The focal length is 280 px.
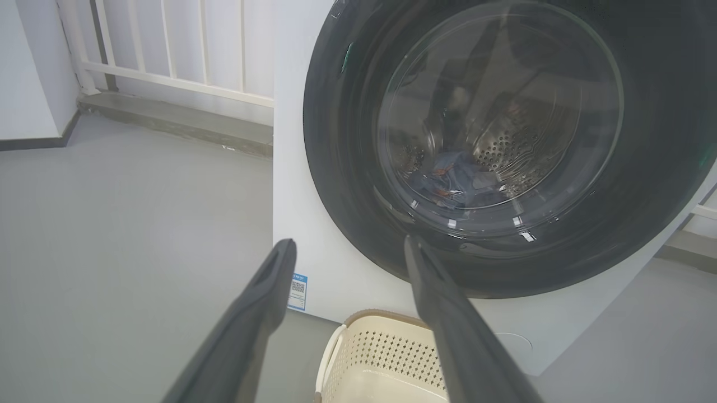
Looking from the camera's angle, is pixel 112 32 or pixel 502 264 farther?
pixel 112 32

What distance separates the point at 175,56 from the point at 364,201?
115.9cm

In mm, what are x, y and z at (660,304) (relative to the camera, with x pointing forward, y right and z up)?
(775, 919, -333)

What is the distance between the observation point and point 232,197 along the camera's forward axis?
87.7 centimetres

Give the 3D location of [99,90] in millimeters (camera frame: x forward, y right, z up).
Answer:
(1238, -1245, 505)

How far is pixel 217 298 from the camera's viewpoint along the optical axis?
0.59 metres

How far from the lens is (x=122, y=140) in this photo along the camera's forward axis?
1039 millimetres

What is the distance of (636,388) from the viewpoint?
1.758 ft

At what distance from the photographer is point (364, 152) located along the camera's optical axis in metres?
0.38

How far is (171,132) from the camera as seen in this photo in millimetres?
1148

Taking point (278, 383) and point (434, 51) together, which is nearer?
point (434, 51)

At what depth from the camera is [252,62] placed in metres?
1.03

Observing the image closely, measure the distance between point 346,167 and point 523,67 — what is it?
247 mm

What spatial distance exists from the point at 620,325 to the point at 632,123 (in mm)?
705

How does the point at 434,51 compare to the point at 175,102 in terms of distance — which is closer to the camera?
the point at 434,51

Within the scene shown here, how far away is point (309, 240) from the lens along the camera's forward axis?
48.0 centimetres

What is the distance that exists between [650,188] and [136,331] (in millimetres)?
842
